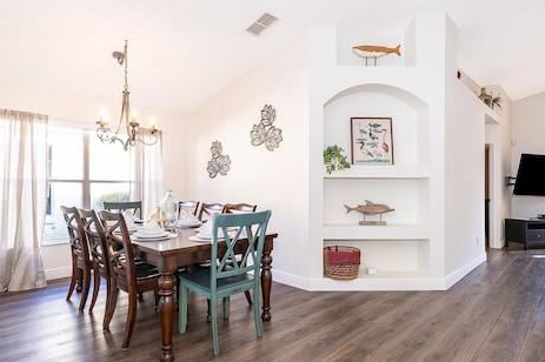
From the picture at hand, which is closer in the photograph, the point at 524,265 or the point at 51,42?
the point at 51,42

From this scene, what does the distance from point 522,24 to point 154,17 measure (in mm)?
4119

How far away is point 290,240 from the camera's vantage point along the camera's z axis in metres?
3.73

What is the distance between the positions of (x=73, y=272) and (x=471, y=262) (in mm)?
4784

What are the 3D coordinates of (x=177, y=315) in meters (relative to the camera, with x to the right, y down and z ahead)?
(-0.84, 1.20, 2.87)

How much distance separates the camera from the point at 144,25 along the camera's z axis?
3146 mm

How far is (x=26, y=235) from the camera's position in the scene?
3.70 meters

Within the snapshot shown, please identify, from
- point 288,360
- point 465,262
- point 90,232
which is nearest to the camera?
point 288,360

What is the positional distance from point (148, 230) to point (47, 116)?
246 centimetres

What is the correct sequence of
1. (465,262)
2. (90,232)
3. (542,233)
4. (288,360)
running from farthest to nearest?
(542,233) → (465,262) → (90,232) → (288,360)

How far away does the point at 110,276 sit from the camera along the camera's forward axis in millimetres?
2517

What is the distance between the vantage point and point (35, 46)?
3249 millimetres

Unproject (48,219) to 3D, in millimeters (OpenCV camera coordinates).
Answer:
(-2734, 473, 4045)

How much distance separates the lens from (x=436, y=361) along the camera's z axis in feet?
6.60

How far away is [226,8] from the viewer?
10.1 feet

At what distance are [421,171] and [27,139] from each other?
4.43 meters

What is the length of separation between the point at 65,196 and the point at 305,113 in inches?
126

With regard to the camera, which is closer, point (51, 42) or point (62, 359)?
point (62, 359)

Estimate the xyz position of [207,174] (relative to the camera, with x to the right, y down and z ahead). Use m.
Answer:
(-0.96, -0.09, 4.89)

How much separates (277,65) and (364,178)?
5.62 feet

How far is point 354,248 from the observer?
143 inches

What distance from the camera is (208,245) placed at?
2277 millimetres

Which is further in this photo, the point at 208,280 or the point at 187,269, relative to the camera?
the point at 187,269
